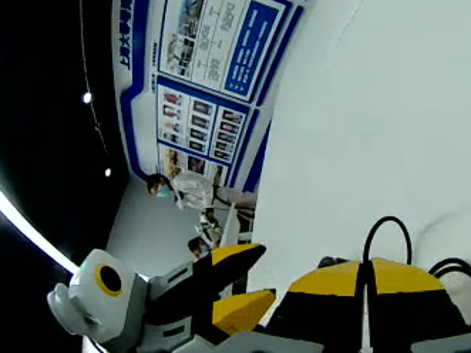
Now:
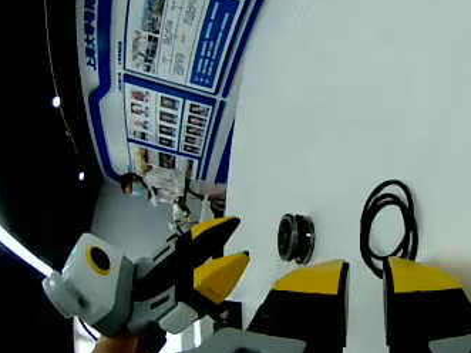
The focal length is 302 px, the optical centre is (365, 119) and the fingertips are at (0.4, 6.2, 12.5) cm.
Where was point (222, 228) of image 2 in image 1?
[246, 255]
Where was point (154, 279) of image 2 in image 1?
[168, 304]
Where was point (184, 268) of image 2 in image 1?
[202, 298]
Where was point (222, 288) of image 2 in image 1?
[245, 326]
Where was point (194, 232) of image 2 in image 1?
[215, 258]
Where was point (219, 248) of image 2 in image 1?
[242, 273]
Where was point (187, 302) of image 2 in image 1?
[204, 336]
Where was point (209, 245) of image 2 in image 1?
[231, 271]
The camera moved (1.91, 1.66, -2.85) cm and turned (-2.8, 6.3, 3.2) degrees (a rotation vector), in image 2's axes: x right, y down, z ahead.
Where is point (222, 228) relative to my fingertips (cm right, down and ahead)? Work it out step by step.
Match in image 1: (246, 255)
Lens distortion: too large to triangulate
Depth ≈ 21.9 cm
Right of the camera ≈ -11.9 cm
Down from the camera ≈ 9.1 cm
From the fingertips = (right, down, depth) - fingertips = (-11.9, 9.1, 21.9) - (0.4, 6.2, 12.5) = (-12.3, 2.9, 9.4) cm
Between the fingers? no
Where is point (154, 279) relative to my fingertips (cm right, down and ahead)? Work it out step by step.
Match in image 1: (168, 304)
Lens distortion: too large to triangulate
Depth ≈ 19.0 cm
Right of the camera ≈ -18.7 cm
Down from the camera ≈ 14.2 cm
From the fingertips = (right, down, depth) - fingertips = (-18.7, 14.2, 19.0) - (0.4, 6.2, 12.5) = (-19.1, 8.0, 6.5) cm
Between the fingers? no
